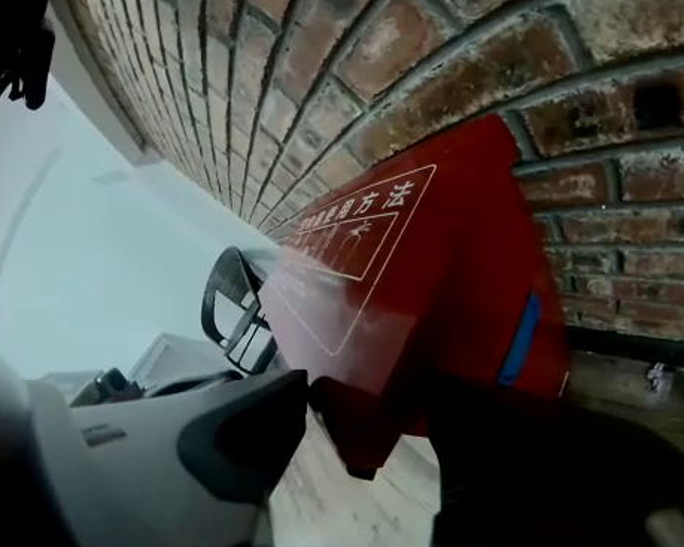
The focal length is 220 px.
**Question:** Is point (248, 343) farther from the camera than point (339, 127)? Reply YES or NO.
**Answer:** YES

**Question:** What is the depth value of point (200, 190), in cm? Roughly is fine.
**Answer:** 117 cm

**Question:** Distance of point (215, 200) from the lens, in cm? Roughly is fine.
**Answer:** 122 cm

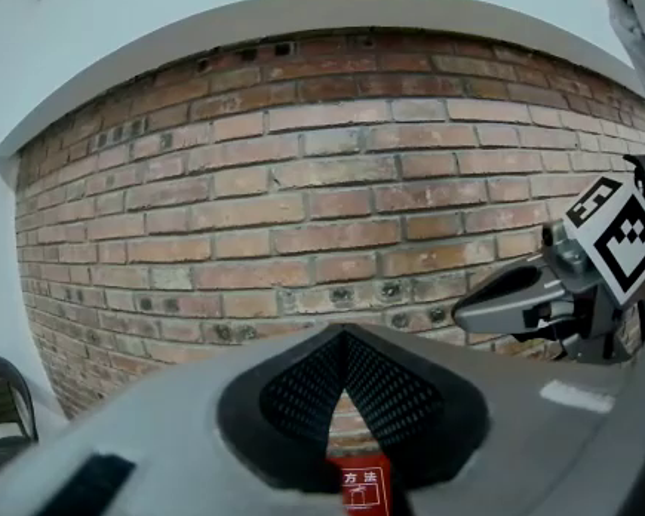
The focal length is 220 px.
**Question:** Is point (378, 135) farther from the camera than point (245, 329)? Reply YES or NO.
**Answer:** NO

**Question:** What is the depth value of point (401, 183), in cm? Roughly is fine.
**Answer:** 38 cm

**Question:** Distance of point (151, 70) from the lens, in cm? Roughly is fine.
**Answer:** 36 cm

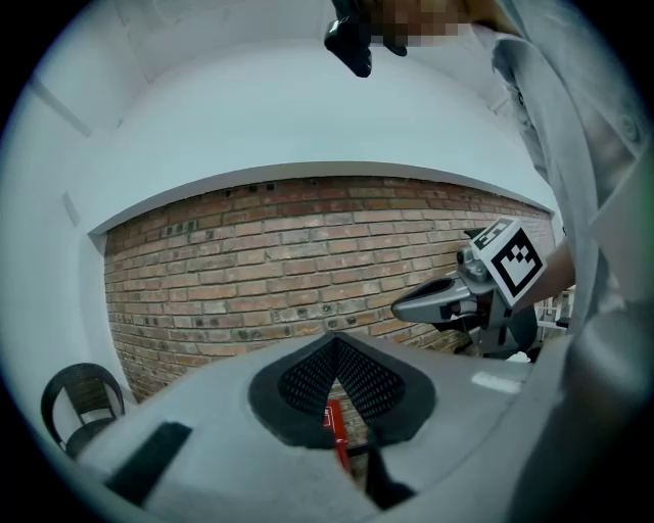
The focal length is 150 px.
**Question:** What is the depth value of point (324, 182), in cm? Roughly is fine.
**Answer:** 62 cm

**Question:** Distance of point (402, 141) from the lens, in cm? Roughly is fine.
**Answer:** 52 cm

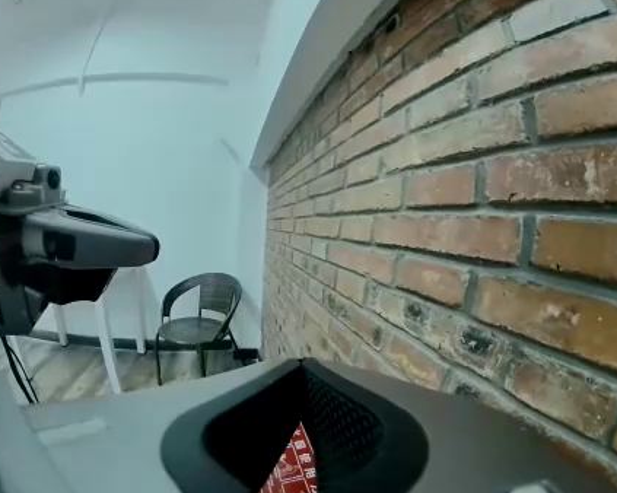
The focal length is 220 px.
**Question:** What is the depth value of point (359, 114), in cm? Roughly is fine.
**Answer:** 43 cm

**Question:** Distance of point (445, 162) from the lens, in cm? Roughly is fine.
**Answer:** 24 cm

